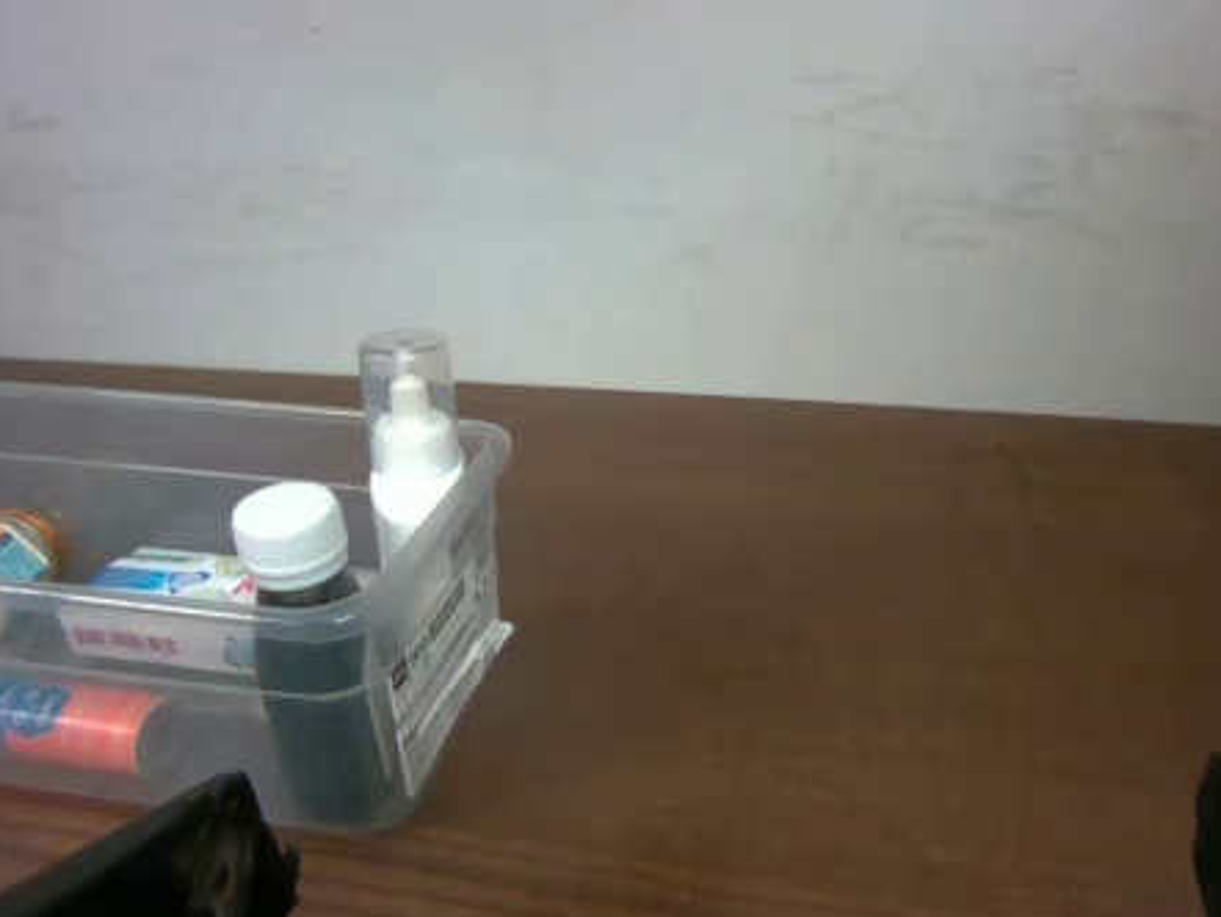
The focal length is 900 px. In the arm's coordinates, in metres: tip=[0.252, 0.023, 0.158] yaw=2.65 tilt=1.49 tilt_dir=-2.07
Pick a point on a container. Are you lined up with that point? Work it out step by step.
Container: at (133, 468)
Where the gripper would land if it went straight down: below the picture
Offset right in the picture: about -0.246 m
Offset up in the picture: about 0.281 m
Picture right, in the arm's axes = (cos(yaw), sin(yaw)) = (cos(2.65), sin(2.65)) = (-0.882, 0.472)
Picture up, in the arm's axes = (-sin(yaw), cos(yaw)) = (-0.472, -0.882)
Move = offset right * picture right + offset up * picture up = -0.246 * (-0.882, 0.472) + 0.281 * (-0.472, -0.882) = (0.084, -0.364) m
Target = tip + move = (0.252, 0.023) + (0.084, -0.364) = (0.336, -0.341) m
Distance to move = sqrt(0.084^2 + (-0.364)^2) = 0.374 m
Lined up (within 0.02 m)? 0.374 >= 0.02, so no
